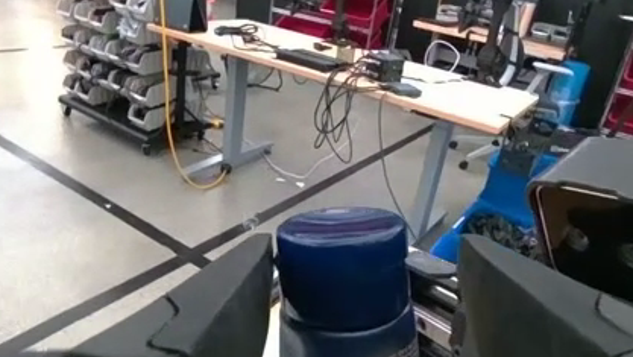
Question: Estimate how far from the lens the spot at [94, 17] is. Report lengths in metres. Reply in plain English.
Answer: The distance from the camera to the spot at [94, 17] is 2.84 meters.

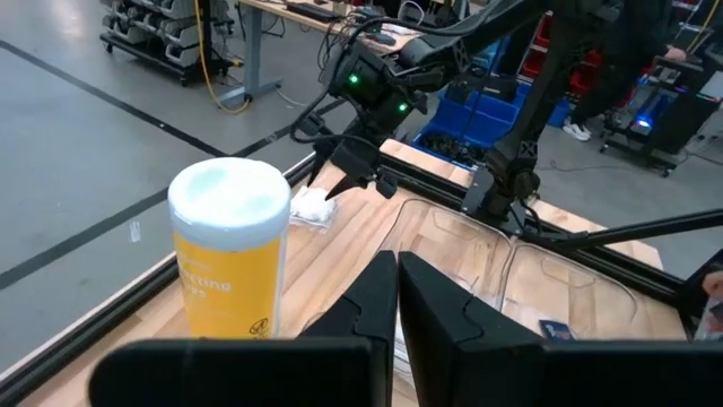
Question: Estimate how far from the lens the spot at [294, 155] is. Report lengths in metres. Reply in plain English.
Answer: The distance from the camera to the spot at [294, 155] is 2.39 meters.

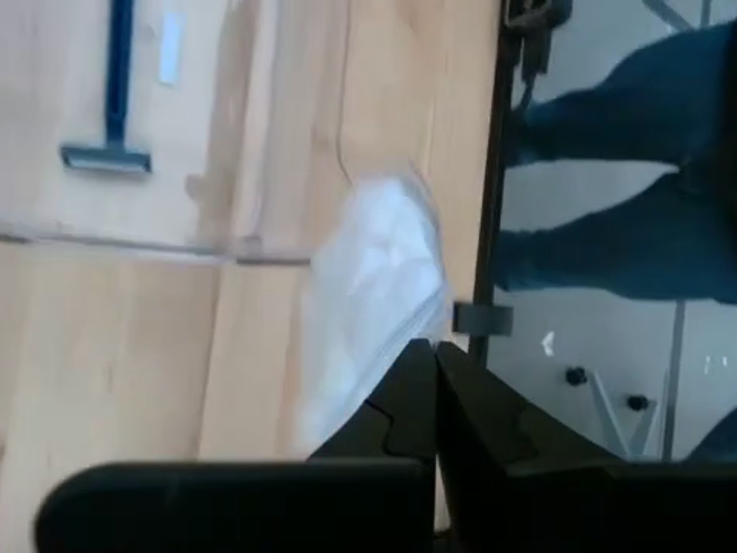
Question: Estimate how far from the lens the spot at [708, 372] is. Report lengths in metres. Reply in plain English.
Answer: The distance from the camera to the spot at [708, 372] is 2.15 meters.

